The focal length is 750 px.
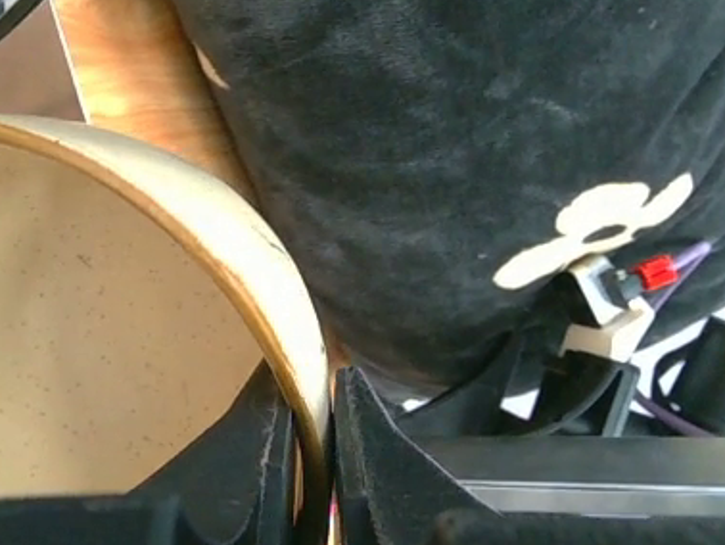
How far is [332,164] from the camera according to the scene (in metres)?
0.333

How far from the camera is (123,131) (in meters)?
0.317

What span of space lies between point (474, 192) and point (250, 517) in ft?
0.928

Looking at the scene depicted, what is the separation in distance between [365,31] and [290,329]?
0.609 ft

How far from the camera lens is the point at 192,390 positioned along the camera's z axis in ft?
0.499

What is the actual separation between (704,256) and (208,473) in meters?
0.464

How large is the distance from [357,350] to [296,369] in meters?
0.394

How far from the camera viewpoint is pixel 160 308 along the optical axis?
0.150 meters

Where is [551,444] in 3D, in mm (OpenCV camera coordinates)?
(52, 47, 208)

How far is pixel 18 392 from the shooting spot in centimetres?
15.9

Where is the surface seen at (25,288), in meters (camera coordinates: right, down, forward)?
(-0.071, 0.003, 0.153)

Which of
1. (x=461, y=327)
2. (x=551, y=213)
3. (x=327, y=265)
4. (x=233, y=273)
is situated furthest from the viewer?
(x=461, y=327)

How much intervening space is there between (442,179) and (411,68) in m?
0.062

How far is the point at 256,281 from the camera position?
0.115 m

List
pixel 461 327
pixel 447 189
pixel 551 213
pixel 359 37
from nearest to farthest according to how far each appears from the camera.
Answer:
pixel 359 37 → pixel 447 189 → pixel 551 213 → pixel 461 327

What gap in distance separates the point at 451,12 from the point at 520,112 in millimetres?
60

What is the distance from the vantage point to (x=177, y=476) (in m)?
0.085

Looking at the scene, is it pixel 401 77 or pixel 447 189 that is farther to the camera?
pixel 447 189

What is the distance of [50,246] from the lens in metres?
0.147

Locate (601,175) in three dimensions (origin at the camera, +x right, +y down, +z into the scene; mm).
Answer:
(113, -46, 364)

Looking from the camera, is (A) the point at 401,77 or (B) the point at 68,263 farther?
(A) the point at 401,77

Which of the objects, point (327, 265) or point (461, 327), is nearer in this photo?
point (327, 265)

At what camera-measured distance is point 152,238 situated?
143 millimetres
